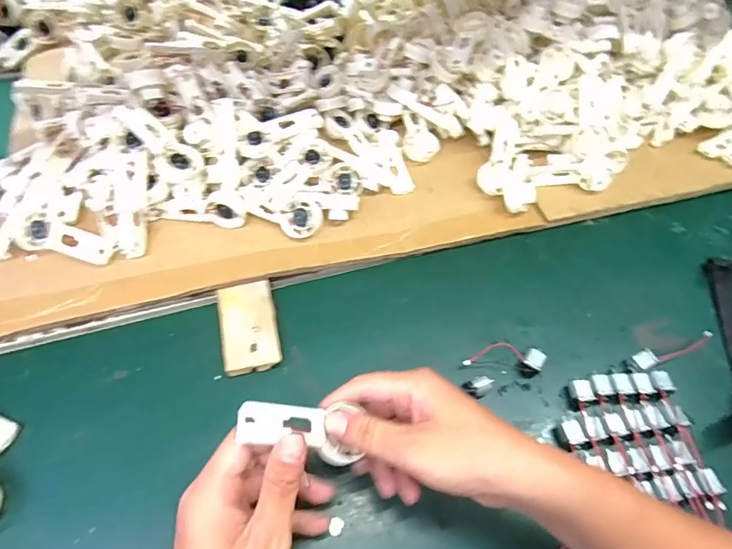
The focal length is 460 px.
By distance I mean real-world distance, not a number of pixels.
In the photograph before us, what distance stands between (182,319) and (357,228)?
0.649 feet

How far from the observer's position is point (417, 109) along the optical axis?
559 mm

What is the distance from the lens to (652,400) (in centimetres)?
42.2

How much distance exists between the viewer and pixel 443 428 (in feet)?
0.931

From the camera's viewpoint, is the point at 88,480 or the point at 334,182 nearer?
the point at 88,480

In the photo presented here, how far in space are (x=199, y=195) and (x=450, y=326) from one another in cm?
28.2

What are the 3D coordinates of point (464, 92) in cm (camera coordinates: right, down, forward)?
(12.4, -23.0, 58.1)

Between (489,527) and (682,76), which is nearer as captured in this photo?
(489,527)

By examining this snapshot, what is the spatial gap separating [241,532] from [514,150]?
1.527 feet

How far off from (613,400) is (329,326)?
0.895 ft

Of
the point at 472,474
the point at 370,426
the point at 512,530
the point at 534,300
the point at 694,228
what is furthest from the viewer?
the point at 694,228

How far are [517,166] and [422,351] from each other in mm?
251

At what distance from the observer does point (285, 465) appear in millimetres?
280

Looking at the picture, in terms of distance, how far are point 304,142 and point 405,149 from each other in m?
0.129

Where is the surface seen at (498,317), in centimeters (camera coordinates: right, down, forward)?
(13.8, 4.5, 47.5)

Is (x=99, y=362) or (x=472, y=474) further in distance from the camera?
(x=99, y=362)

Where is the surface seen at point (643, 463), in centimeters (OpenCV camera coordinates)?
(23.3, 15.9, 38.3)

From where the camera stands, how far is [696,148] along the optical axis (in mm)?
590

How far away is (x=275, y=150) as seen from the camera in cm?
49.9

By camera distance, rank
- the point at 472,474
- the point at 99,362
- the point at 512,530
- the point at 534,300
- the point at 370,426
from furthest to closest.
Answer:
the point at 534,300
the point at 99,362
the point at 512,530
the point at 370,426
the point at 472,474

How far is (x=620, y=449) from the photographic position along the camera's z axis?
0.391m

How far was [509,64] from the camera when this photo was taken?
536mm

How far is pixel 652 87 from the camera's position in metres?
0.577
